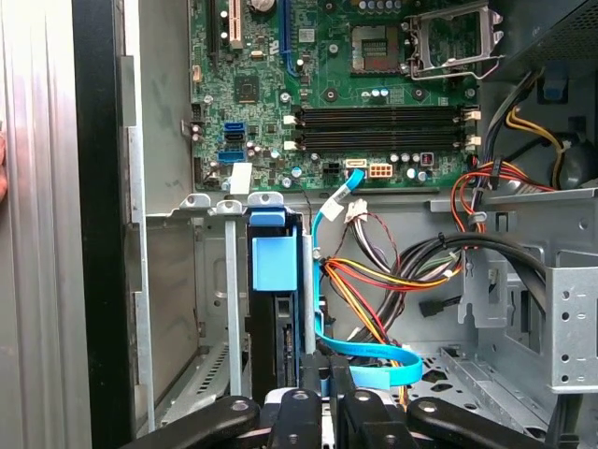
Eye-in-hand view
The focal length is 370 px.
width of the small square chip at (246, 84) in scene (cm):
2
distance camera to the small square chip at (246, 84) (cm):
31
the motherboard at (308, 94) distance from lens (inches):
12
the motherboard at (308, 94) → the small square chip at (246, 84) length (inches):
2
